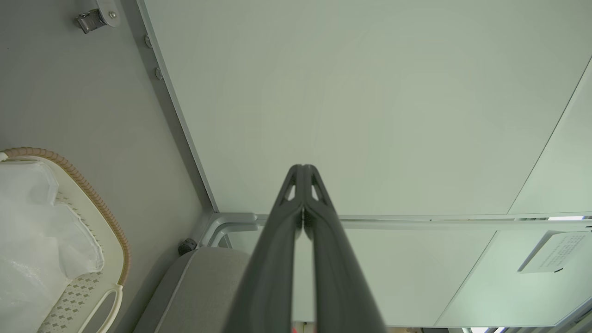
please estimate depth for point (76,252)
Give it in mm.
382 millimetres.
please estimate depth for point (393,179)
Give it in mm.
761 millimetres.
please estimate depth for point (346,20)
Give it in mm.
523 millimetres.
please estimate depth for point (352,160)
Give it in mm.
737 millimetres.
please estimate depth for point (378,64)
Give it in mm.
567 millimetres.
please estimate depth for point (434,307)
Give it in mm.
1143 millimetres.
